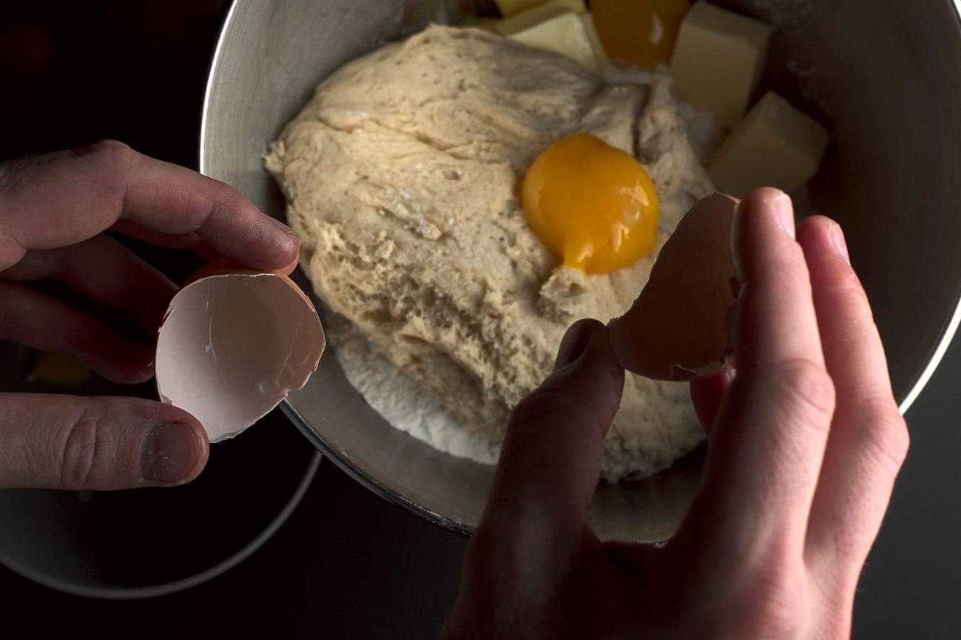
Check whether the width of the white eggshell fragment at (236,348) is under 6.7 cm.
yep
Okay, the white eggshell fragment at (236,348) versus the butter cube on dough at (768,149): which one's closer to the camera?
white eggshell fragment
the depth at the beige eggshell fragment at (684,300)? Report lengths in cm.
25.7
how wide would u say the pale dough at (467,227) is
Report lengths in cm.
12.3
